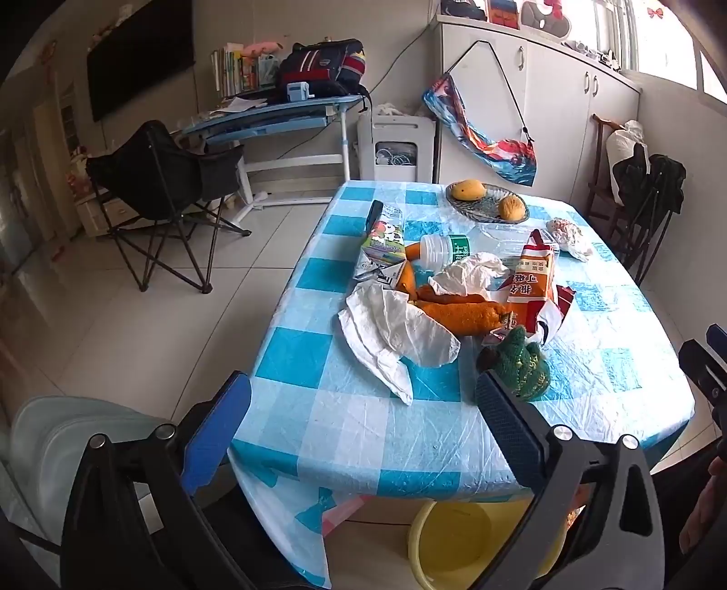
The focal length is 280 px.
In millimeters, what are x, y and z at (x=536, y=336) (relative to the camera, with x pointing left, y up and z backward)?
(-141, -34, -192)

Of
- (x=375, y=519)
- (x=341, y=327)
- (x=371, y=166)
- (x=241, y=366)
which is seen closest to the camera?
(x=341, y=327)

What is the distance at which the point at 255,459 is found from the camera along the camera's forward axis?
0.542 ft

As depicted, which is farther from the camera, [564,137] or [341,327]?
[564,137]

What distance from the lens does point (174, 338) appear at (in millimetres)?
797

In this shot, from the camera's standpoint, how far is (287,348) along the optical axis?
0.24 m

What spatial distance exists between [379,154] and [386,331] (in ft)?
3.97

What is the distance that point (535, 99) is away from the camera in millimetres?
872

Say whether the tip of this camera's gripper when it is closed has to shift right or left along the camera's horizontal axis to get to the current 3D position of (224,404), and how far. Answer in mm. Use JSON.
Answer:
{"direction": "left", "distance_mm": 49}

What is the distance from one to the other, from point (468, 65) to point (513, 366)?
1289 millimetres

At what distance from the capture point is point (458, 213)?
1.362ft

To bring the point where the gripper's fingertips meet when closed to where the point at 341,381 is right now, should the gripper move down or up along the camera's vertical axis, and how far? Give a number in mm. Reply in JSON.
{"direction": "down", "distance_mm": 34}

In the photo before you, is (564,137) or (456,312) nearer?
(456,312)

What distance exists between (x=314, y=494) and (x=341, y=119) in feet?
4.33

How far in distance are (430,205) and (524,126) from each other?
105.0cm

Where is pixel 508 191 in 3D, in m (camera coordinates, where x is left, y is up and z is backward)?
(-0.274, 0.194, -0.448)

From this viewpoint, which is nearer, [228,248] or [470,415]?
[470,415]

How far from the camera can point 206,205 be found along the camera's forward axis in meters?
1.16

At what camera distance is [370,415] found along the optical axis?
0.19 meters

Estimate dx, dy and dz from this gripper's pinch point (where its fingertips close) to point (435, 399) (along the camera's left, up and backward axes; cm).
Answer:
(-5.6, -4.4, -6.6)

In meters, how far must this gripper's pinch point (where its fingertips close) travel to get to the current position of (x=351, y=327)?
0.12

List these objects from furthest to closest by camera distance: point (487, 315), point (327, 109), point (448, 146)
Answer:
point (448, 146), point (327, 109), point (487, 315)

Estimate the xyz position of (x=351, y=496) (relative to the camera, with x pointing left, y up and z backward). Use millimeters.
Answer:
(11, -225, -254)

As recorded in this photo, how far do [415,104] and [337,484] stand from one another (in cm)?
152.3

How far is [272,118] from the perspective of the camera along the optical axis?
960mm

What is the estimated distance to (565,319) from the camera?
24.4 centimetres

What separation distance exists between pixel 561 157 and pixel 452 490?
1.55 m
